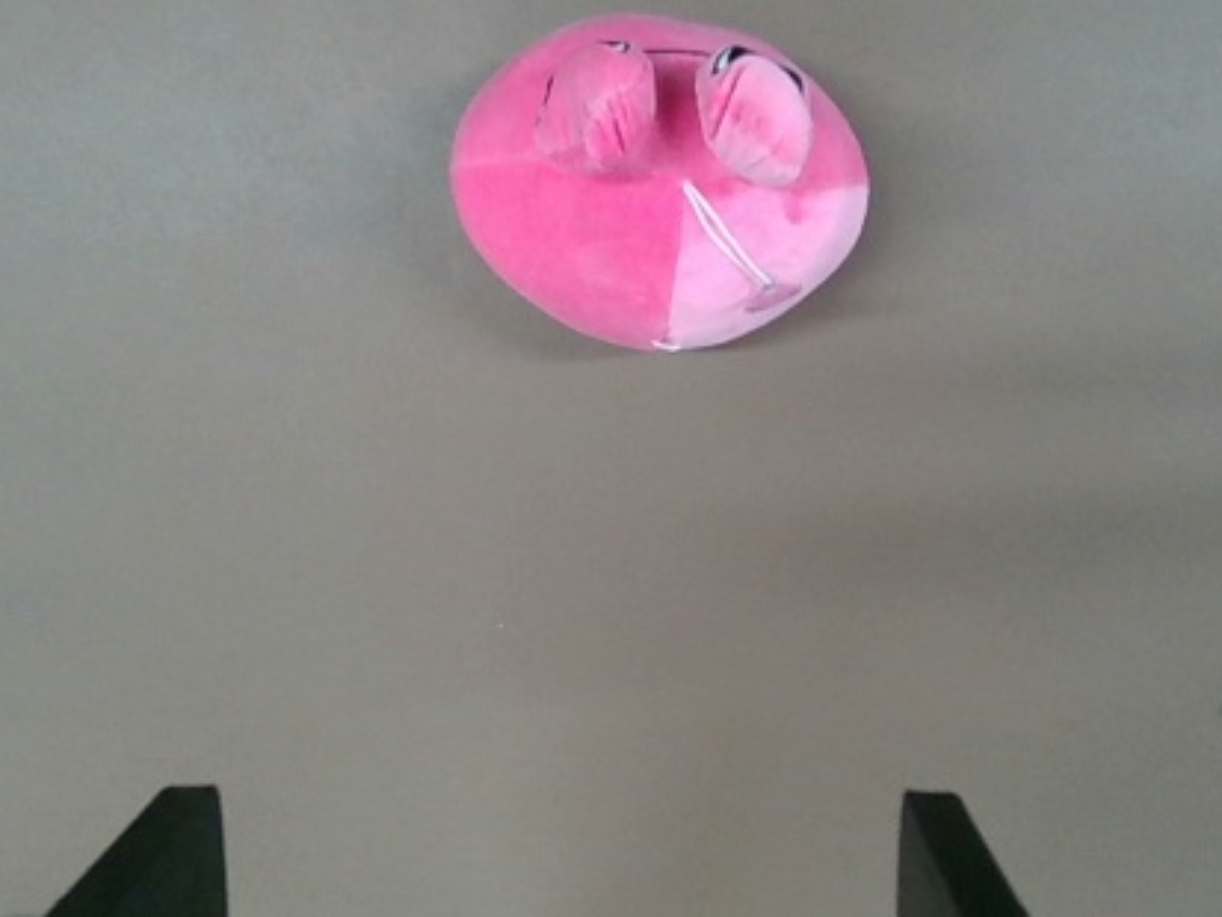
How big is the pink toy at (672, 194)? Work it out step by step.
Real size ≈ 15.9 cm
Edges: (528, 50), (788, 310)
Apparent size = √((788 − 528)² + (310 − 50)²) = 368 px
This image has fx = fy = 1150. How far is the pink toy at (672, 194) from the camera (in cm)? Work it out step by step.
Depth = focal length × real size / apparent size = 1150 × 15.9 / 368 = 49.7 cm
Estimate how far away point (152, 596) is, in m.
0.640
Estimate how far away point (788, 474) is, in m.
0.626
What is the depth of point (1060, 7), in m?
0.583
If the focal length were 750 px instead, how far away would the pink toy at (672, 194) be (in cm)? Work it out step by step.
Depth = focal length × real size / apparent size = 750 × 15.9 / 368 = 32.4 cm
